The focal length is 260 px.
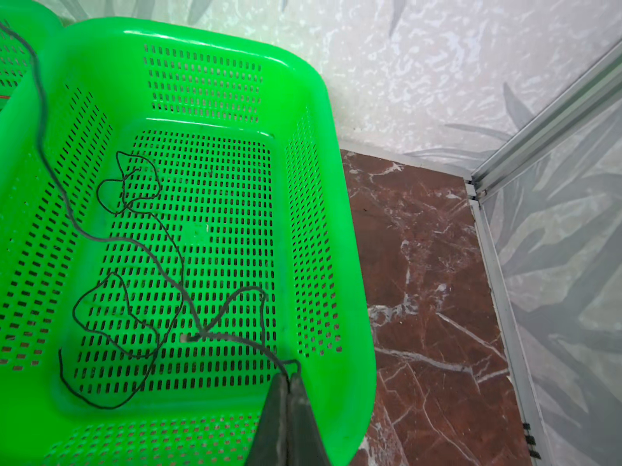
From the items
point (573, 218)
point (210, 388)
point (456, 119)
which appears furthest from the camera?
point (456, 119)

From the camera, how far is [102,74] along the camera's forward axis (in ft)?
0.840

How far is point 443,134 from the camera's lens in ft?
1.389

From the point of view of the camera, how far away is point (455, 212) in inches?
15.46

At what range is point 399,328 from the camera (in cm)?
29.4

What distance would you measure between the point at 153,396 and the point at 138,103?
302mm

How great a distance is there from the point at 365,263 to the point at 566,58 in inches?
12.35

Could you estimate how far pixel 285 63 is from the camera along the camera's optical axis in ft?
0.978

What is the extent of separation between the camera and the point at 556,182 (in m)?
0.378

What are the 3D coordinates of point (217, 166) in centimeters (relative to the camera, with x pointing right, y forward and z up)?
(-11.8, 31.8, 7.8)

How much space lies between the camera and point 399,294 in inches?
12.28

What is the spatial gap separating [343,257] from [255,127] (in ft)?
0.764

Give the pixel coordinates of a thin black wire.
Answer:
(203, 332)

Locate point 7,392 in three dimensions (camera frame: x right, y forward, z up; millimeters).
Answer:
(-199, 150, -98)

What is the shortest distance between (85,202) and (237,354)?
0.201 meters

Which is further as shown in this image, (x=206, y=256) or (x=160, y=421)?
(x=206, y=256)

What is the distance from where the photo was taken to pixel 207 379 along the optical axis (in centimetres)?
22.0

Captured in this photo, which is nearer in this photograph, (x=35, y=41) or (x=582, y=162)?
(x=35, y=41)
